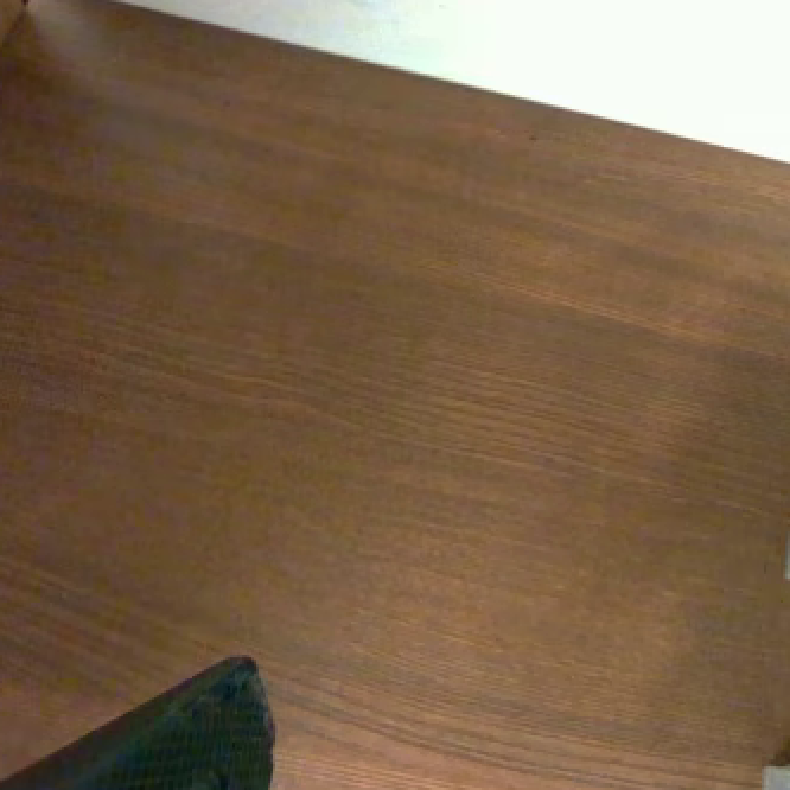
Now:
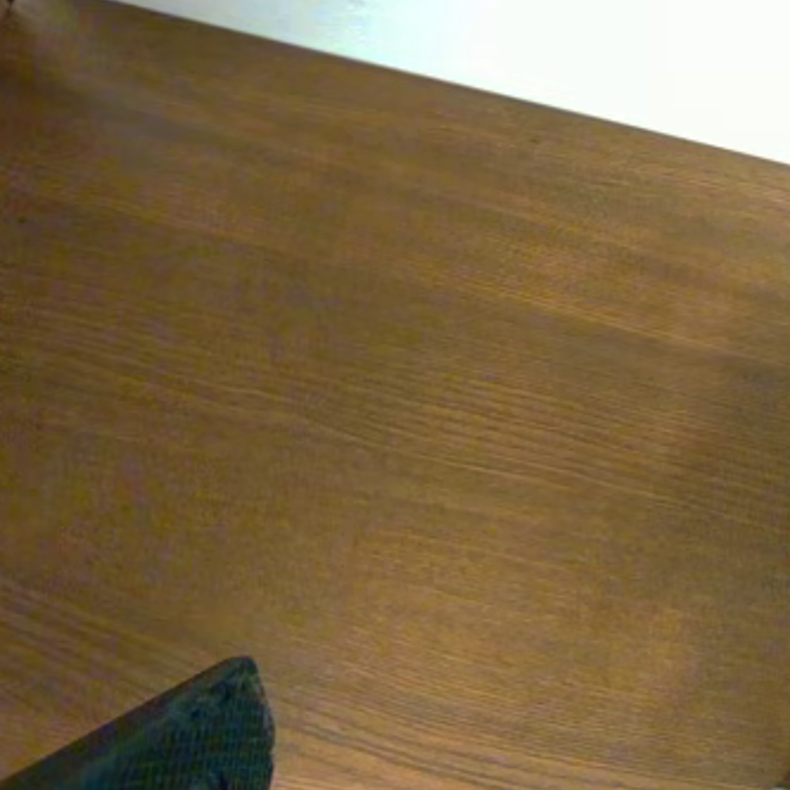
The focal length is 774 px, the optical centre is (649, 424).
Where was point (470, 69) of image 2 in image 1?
[471, 69]
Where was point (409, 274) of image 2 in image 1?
[411, 267]
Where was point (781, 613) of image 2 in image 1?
[773, 595]
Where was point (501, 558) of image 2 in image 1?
[501, 542]
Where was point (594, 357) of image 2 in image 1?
[591, 347]
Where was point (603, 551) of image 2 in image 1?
[600, 536]
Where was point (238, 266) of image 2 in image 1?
[245, 260]
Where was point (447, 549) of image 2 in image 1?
[448, 533]
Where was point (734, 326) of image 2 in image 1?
[728, 317]
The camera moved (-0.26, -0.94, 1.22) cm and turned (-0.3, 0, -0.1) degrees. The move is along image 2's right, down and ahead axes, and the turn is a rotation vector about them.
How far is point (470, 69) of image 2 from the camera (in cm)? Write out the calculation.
Match in image 1: (471, 69)
Lens distortion: small
With the camera's turn undone = (471, 69) rotated by (0.3, 0, 0.1) degrees = (471, 64)
Disparity in y = 64 - 69 = -5 px, too small to triangulate
Depth ~ 50.9 cm
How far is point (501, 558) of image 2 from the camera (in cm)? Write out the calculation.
Match in image 1: (501, 542)
Lens distortion: small
With the camera's turn undone = (501, 542) rotated by (0.3, 0, 0.1) degrees = (501, 538)
Disparity in y = 538 - 558 = -20 px
Pixels from centre = 538 - 424 = 114 px
Depth = (focal length * move down - pixels from centre * move ahead) / disparity = (774 * (-0.94) - 114 * 1.22) / (-20) = (-727.56 - 139.08) / (-20) = -866.64 / (-20) = 43.3 cm
